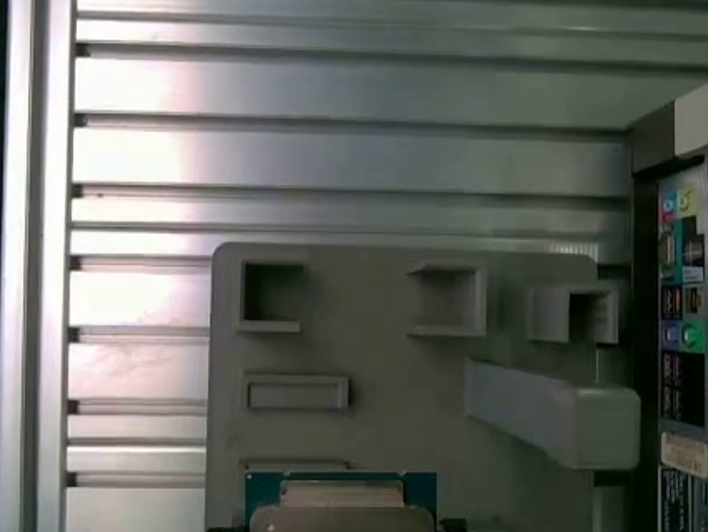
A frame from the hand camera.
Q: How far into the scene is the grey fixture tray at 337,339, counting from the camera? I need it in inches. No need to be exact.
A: 14 inches
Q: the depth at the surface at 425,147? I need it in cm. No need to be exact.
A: 39 centimeters
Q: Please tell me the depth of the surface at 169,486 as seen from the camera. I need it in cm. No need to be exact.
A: 35 centimeters
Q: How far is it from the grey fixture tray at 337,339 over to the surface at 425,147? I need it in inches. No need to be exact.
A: 5 inches
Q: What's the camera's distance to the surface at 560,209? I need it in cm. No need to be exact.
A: 40 centimeters
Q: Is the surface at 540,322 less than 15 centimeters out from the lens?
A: no
